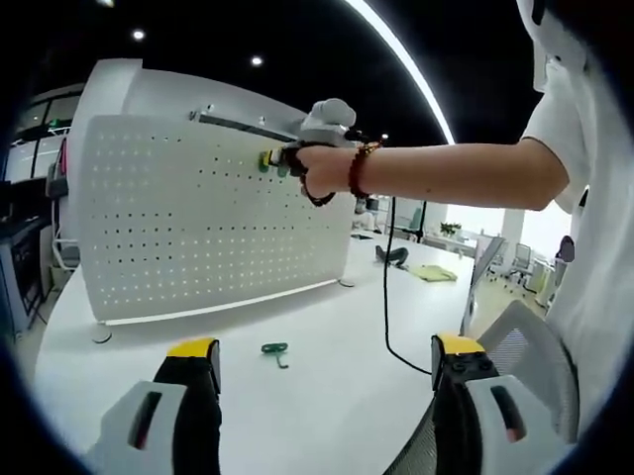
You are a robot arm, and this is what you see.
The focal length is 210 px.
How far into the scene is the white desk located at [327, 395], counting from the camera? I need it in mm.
Its depth is about 236 millimeters.

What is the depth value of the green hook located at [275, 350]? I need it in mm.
Around 309 millimeters.

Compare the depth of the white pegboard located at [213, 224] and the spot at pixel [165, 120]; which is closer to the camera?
The spot at pixel [165, 120] is closer.

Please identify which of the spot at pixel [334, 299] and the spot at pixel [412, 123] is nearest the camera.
Pretty sure it's the spot at pixel [334, 299].

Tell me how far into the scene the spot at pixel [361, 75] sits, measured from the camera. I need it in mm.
Depth: 2298 millimeters.

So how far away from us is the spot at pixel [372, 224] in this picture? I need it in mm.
It's 2747 millimeters away.

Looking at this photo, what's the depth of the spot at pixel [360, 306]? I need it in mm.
531 millimeters, roughly.

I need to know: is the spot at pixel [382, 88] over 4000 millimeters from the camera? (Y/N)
N.

